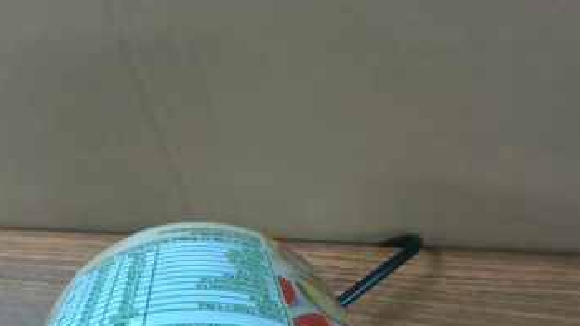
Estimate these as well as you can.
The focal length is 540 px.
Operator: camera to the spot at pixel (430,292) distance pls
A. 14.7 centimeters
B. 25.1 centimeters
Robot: B
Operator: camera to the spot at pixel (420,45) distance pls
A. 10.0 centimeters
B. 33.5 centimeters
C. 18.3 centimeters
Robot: C
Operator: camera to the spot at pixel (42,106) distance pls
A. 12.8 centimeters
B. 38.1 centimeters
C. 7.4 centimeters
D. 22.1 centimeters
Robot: D
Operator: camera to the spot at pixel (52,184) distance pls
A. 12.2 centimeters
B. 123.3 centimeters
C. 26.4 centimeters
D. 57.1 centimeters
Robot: C
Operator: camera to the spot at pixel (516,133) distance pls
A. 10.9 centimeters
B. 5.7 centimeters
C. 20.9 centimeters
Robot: C
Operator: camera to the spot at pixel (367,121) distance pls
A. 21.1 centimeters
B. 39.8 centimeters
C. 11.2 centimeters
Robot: A
